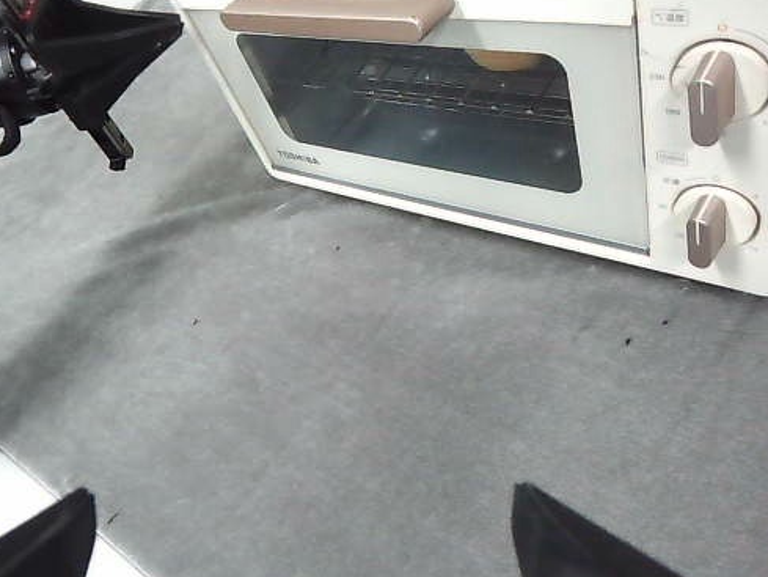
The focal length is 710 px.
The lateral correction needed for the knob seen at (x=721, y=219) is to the right.
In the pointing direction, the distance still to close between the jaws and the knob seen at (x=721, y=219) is 21.2 centimetres.
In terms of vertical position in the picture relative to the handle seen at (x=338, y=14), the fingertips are further down.
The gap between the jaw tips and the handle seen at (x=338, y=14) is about 29.0 centimetres.
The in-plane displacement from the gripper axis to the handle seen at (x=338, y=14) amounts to 1.7 centimetres right and 9.4 centimetres up.
